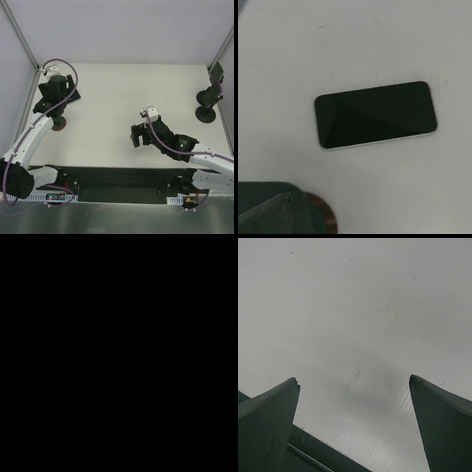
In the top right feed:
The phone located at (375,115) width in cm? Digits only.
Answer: 6.8
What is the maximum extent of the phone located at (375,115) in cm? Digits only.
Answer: 14.4
